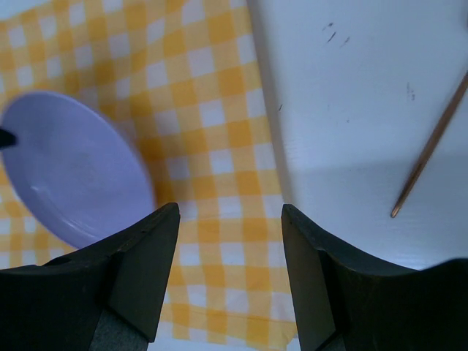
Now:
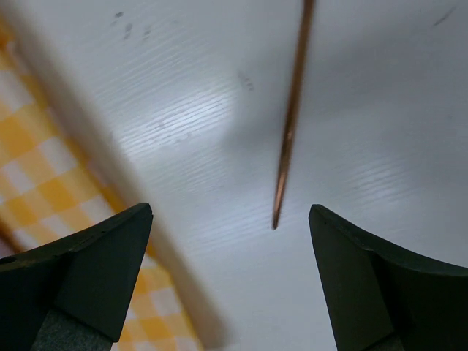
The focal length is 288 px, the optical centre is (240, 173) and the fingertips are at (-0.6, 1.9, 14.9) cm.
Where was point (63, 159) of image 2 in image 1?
[259, 106]
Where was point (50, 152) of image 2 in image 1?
[253, 99]
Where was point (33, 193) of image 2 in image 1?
[220, 127]
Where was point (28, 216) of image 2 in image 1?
[199, 146]
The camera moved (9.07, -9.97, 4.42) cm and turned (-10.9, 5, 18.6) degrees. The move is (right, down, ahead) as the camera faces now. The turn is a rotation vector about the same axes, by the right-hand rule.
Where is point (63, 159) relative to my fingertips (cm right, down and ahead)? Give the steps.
Match in image 1: (259, 106)
Lens distortion: small
Without the rotation = (259, 106) rotated by (10.9, -5, -18.6) degrees = (201, 47)
Shift in x = 201 - 63 = 138 px
Pixels from centre = 201 - 240 = -39 px
Depth = (focal length * move right - pixels from centre * move ahead) / shift = (288 * 9.07 - (-39) * 4.42) / 138 = (2612.16 - (-172.38)) / 138 = 2784.54 / 138 = 20.2 cm
Right of the camera = (x - centre x) * depth / focal length = (63 - 240) * 20.2 / 288 = -12.4 cm
Down from the camera = (y - centre y) * depth / focal length = (159 - 173) * 20.2 / 288 = -1.0 cm
Offset = (right, down, depth) - fingertips = (-12.4, -1.0, 20.2) - (-0.6, 1.9, 14.9) = (-11.8, -2.9, 5.3) cm
Is that point where the fingertips would close? no
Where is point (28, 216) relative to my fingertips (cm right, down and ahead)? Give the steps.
Match in image 1: (199, 146)
Lens distortion: small
Without the rotation = (199, 146) rotated by (10.9, -5, -18.6) degrees = (156, 109)
Shift in x = 156 - 28 = 128 px
Pixels from centre = 156 - 240 = -84 px
Depth = (focal length * move right - pixels from centre * move ahead) / shift = (288 * 9.07 - (-84) * 4.42) / 128 = (2612.16 - (-371.28)) / 128 = 2983.44 / 128 = 23.3 cm
Right of the camera ~ -17.4 cm
Down from the camera ~ 3.5 cm
Offset = (right, down, depth) - fingertips = (-17.4, 3.5, 23.3) - (-0.6, 1.9, 14.9) = (-16.8, 1.6, 8.4) cm
Is that point where the fingertips would close? no
